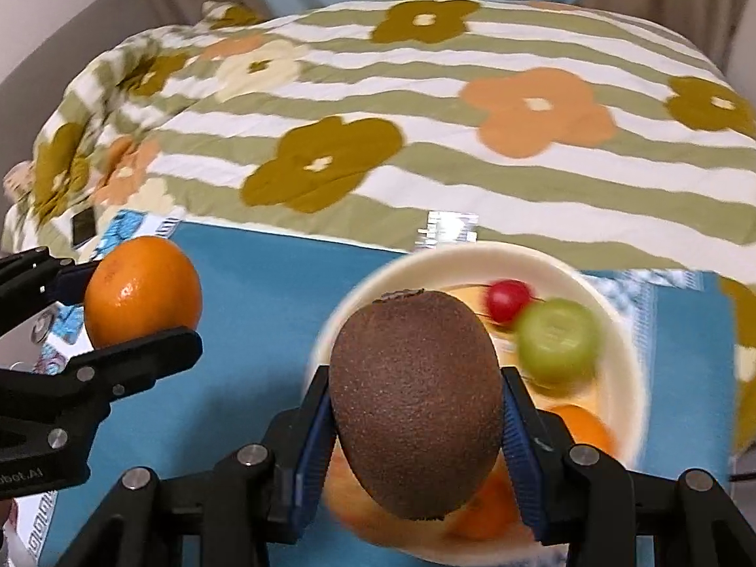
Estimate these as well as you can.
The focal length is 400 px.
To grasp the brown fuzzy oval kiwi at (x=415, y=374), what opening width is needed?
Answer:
Around 2 inches.
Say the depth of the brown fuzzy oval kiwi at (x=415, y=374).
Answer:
Around 4 inches.
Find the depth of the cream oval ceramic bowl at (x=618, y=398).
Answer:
Around 8 inches.
